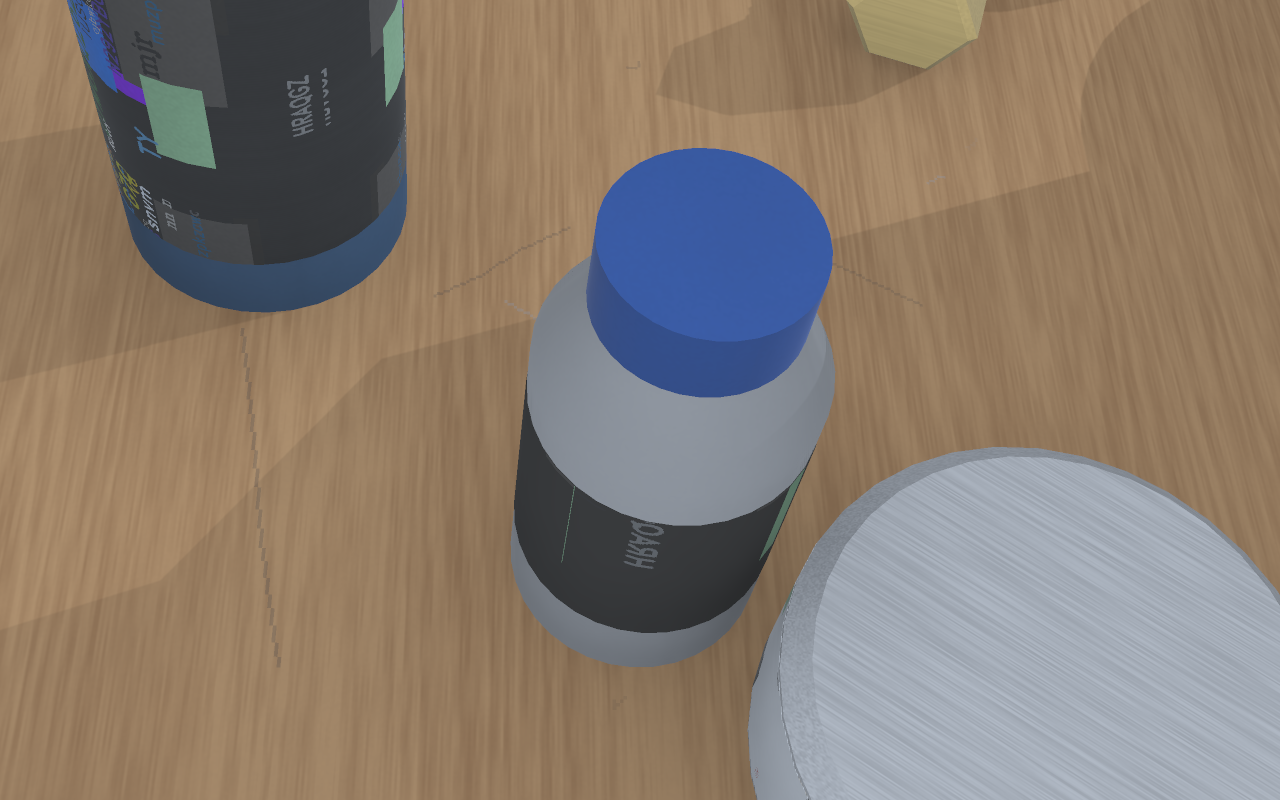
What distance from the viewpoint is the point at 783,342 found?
0.623 ft

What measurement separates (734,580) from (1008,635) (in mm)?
42

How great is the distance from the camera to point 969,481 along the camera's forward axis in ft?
0.794

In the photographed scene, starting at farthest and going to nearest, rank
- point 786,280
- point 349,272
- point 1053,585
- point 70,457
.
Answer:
point 349,272
point 70,457
point 1053,585
point 786,280

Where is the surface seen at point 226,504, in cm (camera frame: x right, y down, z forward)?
(-7.1, 1.8, 26.4)

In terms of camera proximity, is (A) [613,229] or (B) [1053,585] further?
(B) [1053,585]

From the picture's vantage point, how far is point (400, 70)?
0.262m

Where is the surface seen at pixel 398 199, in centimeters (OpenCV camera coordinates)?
(-4.5, -3.7, 28.7)

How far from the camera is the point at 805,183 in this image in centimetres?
31.5

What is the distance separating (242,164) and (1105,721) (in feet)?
0.520

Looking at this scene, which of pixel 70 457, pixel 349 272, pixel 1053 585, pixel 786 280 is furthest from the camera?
pixel 349 272

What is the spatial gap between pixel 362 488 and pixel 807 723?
0.092 meters

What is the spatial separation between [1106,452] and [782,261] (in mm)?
124

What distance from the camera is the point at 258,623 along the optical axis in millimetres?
253

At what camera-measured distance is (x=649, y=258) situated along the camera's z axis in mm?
189

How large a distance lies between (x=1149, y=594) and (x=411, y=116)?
0.170 meters

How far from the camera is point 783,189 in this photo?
198mm

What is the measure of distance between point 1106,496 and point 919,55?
0.414 feet

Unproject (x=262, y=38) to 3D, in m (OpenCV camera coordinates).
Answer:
(-0.055, -0.053, 0.226)

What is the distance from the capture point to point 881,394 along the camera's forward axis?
0.954 feet

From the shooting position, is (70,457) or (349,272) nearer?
(70,457)

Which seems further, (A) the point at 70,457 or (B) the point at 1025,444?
(B) the point at 1025,444

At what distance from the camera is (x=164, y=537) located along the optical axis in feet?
0.850
